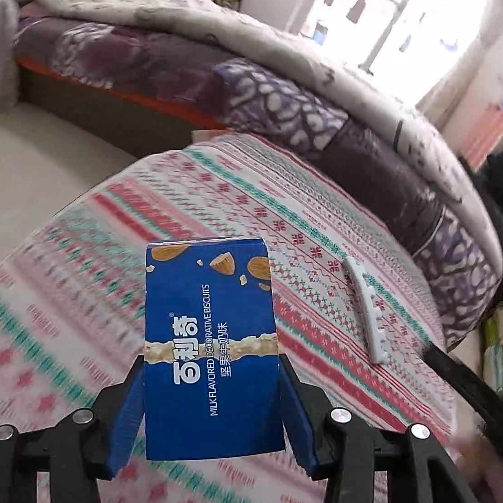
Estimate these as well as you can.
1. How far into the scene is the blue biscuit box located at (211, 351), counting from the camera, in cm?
Approximately 10.9 centimeters.
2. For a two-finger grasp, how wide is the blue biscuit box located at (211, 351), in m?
Roughly 0.054 meters.
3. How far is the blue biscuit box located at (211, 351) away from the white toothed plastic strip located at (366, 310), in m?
0.269 meters or so.
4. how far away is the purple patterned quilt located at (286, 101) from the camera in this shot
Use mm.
The camera is 421 millimeters from the purple patterned quilt located at (286, 101).
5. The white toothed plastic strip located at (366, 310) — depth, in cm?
Its depth is about 30.3 centimeters.
